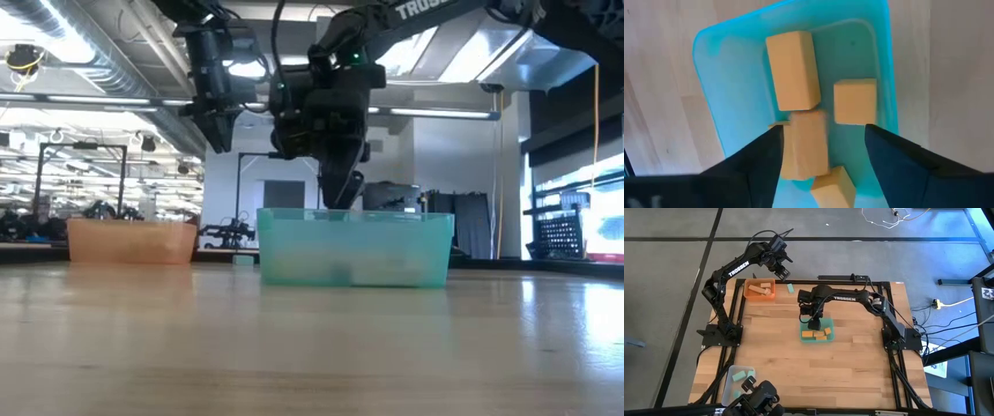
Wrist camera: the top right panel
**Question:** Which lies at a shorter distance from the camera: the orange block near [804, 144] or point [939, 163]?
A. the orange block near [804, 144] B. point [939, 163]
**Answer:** B

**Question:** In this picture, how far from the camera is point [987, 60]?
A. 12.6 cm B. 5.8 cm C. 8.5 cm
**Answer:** A

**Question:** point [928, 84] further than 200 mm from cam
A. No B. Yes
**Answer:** A

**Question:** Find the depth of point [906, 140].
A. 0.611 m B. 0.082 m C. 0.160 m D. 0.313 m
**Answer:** B

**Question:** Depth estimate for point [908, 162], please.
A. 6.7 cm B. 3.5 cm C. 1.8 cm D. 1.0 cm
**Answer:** A

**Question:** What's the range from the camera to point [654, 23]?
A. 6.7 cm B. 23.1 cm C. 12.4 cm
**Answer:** B

